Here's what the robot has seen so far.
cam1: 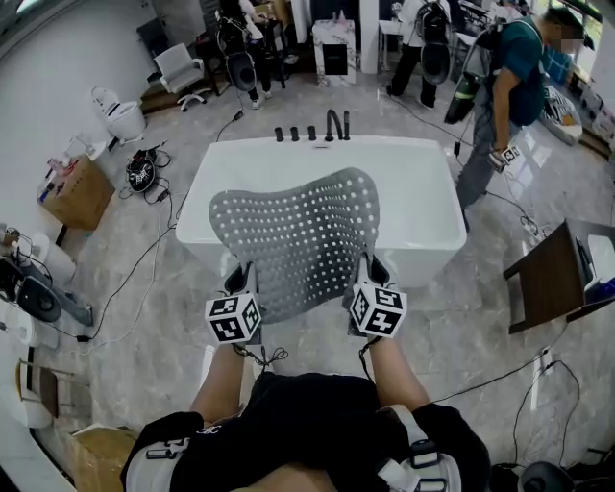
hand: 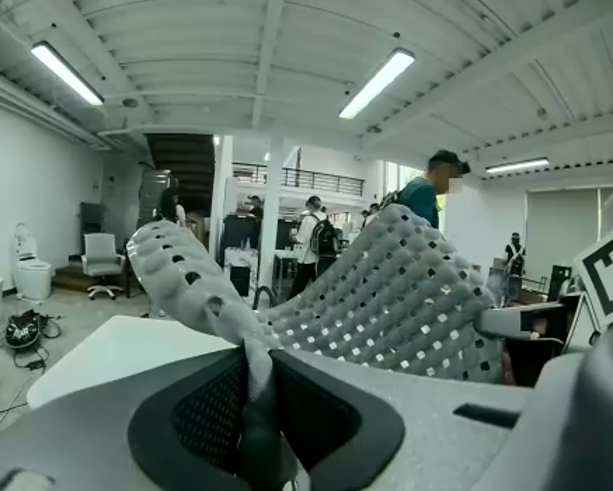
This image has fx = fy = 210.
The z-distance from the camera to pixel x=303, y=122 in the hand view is 3.2m.
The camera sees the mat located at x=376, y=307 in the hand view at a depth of 0.3m.
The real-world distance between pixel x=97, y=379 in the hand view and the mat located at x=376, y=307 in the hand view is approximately 0.9m.
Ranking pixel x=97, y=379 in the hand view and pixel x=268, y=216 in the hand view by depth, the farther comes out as pixel x=268, y=216 in the hand view.
